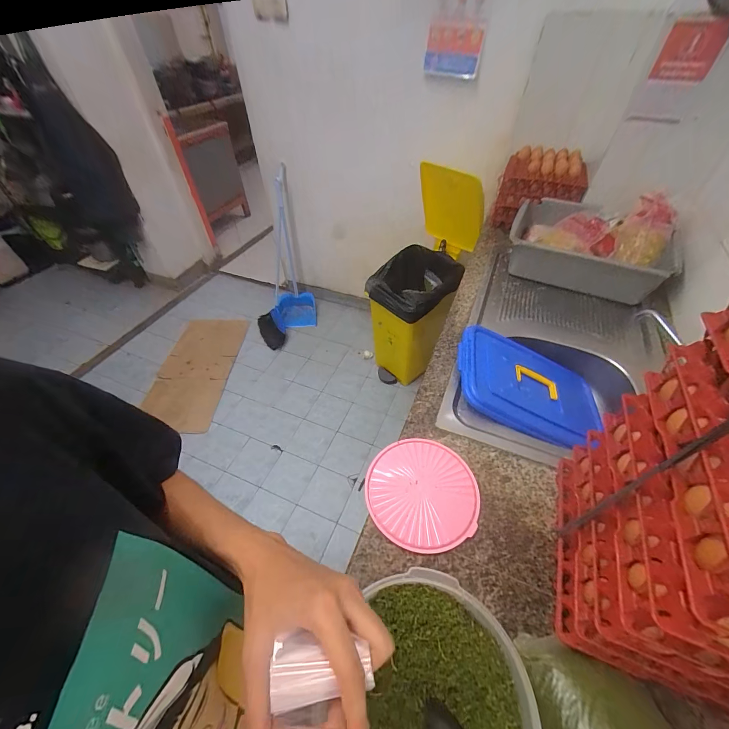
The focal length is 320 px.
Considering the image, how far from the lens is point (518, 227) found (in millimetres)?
1230

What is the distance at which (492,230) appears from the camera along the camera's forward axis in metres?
1.369

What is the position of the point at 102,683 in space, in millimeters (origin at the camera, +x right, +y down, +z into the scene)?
(-148, 179, 181)

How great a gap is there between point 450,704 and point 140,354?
2290 mm

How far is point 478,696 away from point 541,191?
58.42 inches

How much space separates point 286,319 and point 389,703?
6.969ft

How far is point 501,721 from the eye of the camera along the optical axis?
0.311m

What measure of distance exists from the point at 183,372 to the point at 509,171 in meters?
1.956

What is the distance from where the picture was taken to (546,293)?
3.571 feet

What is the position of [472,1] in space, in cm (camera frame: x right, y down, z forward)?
(37.1, -124.8, 110.6)

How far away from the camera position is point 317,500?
4.665 ft

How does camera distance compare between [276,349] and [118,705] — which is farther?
[276,349]

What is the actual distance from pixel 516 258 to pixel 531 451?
764 millimetres

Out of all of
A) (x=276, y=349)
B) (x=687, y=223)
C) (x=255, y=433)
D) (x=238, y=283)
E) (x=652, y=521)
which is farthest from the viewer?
(x=238, y=283)

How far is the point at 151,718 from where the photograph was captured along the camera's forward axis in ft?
0.686

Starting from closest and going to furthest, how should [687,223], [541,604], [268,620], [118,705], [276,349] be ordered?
1. [118,705]
2. [268,620]
3. [541,604]
4. [687,223]
5. [276,349]

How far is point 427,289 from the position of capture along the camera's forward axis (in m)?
1.572

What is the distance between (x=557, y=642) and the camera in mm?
438

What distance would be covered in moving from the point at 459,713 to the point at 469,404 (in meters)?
0.535

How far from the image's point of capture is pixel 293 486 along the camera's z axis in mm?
1461

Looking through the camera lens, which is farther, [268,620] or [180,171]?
[180,171]

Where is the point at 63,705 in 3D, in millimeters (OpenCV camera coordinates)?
(-153, 173, 163)

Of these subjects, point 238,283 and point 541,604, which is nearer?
point 541,604
